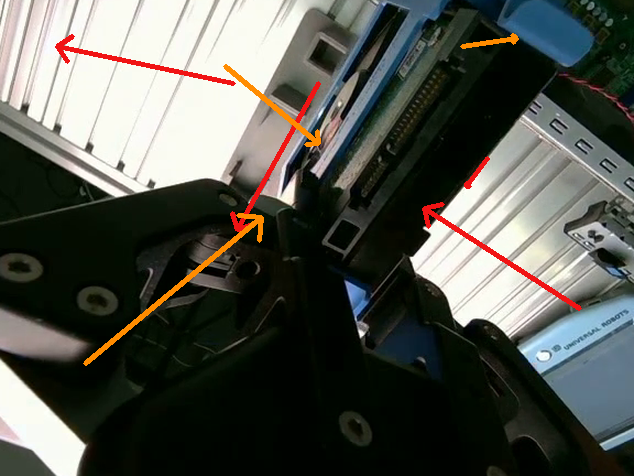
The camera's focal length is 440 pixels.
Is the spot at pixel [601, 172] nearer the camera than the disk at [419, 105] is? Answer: no
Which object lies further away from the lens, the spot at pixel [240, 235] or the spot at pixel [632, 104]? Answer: the spot at pixel [632, 104]
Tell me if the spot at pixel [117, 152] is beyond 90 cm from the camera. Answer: no
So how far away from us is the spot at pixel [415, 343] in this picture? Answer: around 10.7 cm
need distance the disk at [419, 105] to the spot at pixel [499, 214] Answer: around 41.9 cm
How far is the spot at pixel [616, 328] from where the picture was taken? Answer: around 51.1 cm
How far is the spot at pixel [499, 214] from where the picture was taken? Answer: around 49.0 cm
